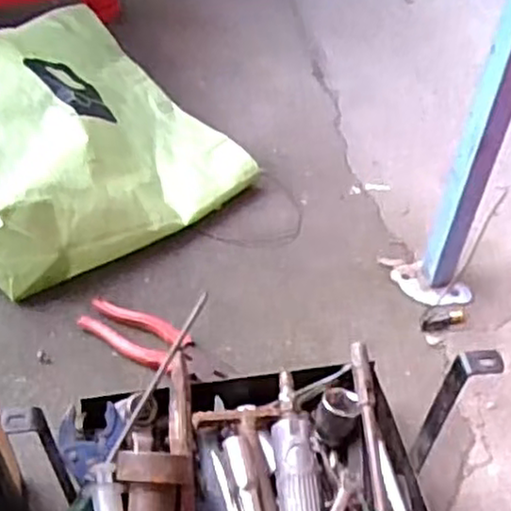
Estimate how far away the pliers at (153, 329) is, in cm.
73.6
